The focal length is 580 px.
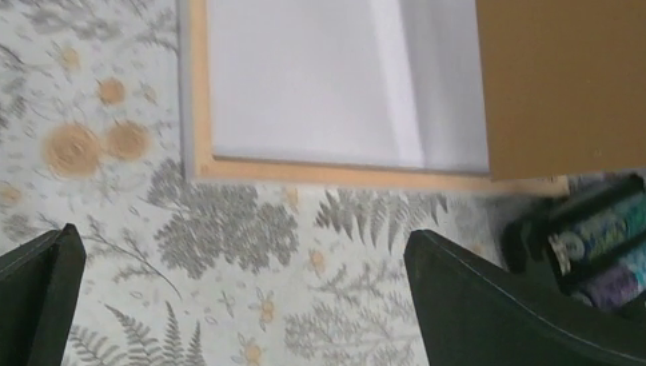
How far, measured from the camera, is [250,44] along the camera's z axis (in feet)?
1.57

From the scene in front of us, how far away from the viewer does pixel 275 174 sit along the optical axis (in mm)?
457

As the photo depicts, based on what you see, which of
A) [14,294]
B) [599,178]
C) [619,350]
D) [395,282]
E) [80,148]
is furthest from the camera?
[599,178]

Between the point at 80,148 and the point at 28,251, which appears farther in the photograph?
the point at 80,148

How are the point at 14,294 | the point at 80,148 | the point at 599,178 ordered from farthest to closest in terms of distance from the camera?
1. the point at 599,178
2. the point at 80,148
3. the point at 14,294

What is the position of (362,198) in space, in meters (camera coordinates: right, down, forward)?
(0.033, 0.013, 0.523)

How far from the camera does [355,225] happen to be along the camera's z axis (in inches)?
20.11

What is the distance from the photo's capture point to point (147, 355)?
386mm

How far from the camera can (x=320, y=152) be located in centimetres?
50.3

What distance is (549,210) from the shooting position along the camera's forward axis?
612 mm

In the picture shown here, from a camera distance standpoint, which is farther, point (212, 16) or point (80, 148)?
point (212, 16)

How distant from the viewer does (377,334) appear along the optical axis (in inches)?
19.69

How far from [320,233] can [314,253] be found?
0.062 ft

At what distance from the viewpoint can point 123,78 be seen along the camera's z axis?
41.3cm

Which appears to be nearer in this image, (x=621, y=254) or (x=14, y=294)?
(x=14, y=294)

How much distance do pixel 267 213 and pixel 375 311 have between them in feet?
0.43

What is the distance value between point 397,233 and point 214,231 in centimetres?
18.1

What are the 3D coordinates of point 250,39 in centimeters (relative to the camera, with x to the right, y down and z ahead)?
(-6.3, -12.2, 48.1)

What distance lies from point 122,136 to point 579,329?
37.1cm

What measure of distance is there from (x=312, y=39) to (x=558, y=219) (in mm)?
296

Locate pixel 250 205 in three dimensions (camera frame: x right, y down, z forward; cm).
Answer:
(-5.9, 1.7, 45.4)

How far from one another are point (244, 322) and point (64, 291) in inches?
12.31

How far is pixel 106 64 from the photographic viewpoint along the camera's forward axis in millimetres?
407
